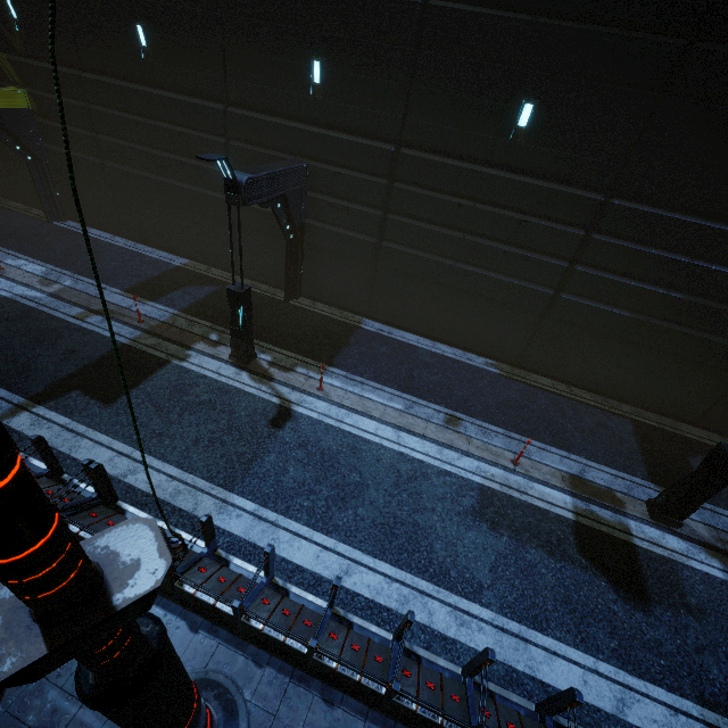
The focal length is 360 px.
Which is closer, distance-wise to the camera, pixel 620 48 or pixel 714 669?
pixel 714 669

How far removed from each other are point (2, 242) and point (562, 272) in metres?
20.8

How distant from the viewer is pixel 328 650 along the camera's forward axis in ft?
17.7

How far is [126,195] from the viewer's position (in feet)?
50.4

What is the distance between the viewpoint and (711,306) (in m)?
10.2

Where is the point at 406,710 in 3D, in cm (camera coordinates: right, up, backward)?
(60, -483, -508)

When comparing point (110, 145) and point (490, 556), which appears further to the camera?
point (110, 145)

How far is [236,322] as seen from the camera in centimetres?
1056

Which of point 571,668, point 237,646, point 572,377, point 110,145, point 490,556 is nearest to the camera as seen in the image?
point 237,646

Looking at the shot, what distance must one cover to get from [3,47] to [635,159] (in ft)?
71.7

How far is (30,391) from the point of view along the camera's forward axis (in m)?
9.02

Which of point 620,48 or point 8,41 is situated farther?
point 8,41

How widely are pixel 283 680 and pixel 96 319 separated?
37.6 feet

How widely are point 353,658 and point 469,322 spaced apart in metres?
10.5

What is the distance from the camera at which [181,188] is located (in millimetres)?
14031

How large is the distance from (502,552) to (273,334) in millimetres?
9203

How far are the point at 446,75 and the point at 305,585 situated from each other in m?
12.5

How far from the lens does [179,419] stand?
910 centimetres

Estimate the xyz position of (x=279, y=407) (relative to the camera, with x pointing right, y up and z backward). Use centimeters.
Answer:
(-232, -120, -995)

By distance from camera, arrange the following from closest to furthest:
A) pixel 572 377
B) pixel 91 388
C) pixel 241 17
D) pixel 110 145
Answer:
pixel 91 388 < pixel 241 17 < pixel 572 377 < pixel 110 145

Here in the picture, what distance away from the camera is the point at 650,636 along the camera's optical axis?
22.6 ft

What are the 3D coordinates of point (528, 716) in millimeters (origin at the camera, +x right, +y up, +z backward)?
(2515, -5388, -5570)

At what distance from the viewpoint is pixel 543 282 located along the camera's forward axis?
1141 centimetres
